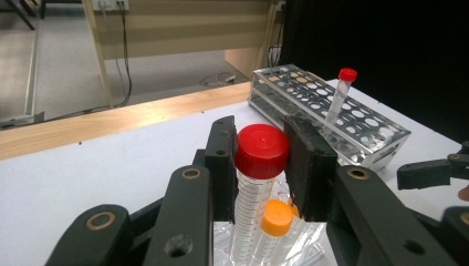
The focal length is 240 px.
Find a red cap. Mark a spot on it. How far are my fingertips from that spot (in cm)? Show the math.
Where the fingertips would meet: pixel (255, 137), depth ≈ 11.2 cm
Red cap: pixel (261, 157), depth ≈ 9.3 cm
Forward = object depth − fingertip depth = 9.3 − 11.2 = -1.9 cm
Right of the fingertips ≈ 0.1 cm
Down from the fingertips ≈ 0.8 cm
Distance = √(forward² + right² + down²) = √((-1.9)² + 0.1² + 0.8²) = 2.1 cm
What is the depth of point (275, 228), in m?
0.14
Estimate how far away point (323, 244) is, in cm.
26.7
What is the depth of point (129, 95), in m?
1.75
